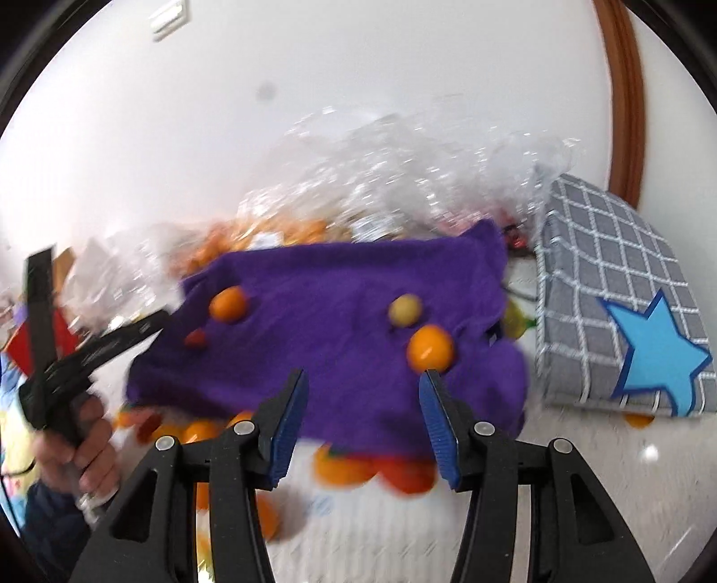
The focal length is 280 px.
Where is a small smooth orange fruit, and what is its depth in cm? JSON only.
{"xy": [429, 349], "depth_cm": 19.0}
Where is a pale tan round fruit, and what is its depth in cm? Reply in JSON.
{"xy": [407, 308], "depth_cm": 23.3}
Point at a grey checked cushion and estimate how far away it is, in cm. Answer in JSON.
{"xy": [596, 250], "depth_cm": 22.3}
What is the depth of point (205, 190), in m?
0.44
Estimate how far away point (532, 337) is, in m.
0.21
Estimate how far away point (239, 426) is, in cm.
7.2
